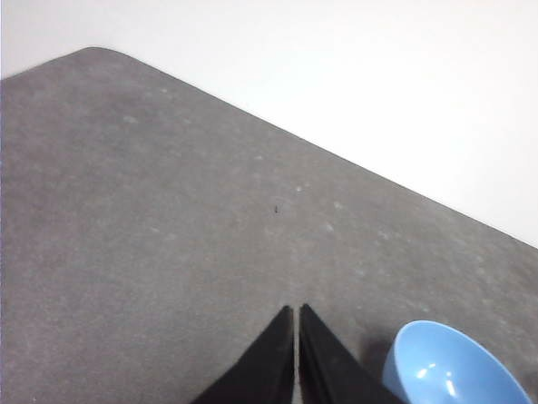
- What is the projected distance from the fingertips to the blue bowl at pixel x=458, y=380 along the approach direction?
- 19.3 cm.
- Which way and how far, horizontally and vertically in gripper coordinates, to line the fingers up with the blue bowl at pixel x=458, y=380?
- 14.4 cm right and 19.6 cm down.
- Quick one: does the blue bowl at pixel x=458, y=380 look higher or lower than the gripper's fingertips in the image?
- Lower.
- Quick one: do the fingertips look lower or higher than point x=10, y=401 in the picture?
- Higher.
